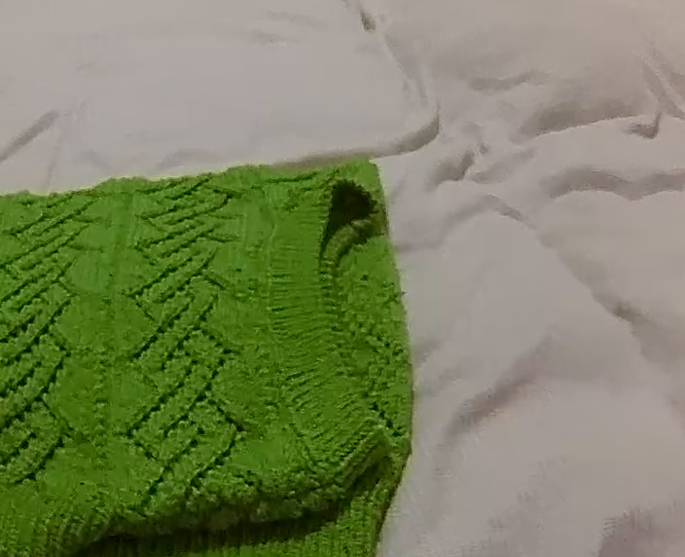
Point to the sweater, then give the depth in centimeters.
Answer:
[41,377], 25.6 centimeters

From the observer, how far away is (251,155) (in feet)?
1.679

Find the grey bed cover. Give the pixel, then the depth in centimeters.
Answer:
(625, 298), 34.1 centimeters

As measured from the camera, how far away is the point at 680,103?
53.9 centimetres

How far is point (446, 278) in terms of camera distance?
0.356 m

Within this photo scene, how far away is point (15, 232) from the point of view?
13.51 inches

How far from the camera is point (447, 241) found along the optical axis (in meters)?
0.391

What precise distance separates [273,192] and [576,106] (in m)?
0.282

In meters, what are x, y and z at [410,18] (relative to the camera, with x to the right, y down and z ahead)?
(0.073, -0.251, 0.672)

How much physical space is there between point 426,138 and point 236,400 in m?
0.328

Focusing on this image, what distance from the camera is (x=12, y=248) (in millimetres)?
327

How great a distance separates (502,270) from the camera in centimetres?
36.3

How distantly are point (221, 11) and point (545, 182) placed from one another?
0.489m

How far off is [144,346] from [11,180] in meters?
0.305

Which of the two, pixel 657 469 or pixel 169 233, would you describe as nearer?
pixel 657 469

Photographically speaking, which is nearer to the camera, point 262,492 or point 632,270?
point 262,492

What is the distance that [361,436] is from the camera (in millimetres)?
239

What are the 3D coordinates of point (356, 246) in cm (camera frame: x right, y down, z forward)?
(0.7, -1.5, 34.5)

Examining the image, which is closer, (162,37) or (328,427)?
(328,427)
